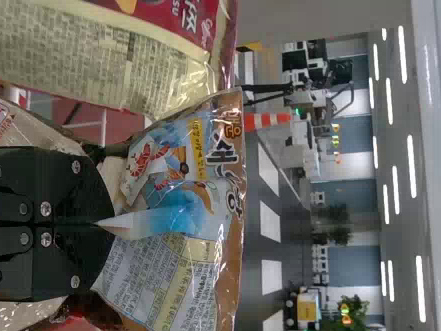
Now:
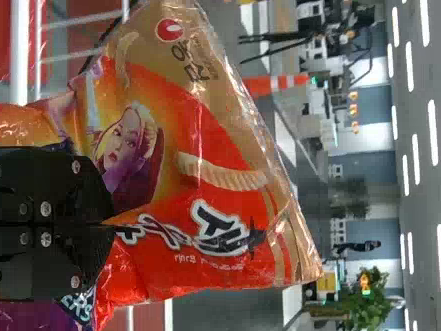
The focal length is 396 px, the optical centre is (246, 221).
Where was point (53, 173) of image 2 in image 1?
on the gripper
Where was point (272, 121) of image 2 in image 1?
[255, 154]
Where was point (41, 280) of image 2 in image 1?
on the gripper
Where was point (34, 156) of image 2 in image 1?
on the gripper
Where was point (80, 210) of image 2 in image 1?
on the gripper
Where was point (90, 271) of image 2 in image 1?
on the gripper
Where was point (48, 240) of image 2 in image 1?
on the gripper
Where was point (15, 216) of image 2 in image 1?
on the gripper
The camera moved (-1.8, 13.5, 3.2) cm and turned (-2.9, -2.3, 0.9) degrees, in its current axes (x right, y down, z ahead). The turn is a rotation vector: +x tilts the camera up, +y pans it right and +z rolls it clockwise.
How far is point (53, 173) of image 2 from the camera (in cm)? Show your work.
Same point in image 1: it moves with the camera, so can't triangulate
Estimated depth ≈ 13.0 cm
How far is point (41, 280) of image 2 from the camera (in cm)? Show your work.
Same point in image 1: it moves with the camera, so can't triangulate
Estimated depth ≈ 12.4 cm
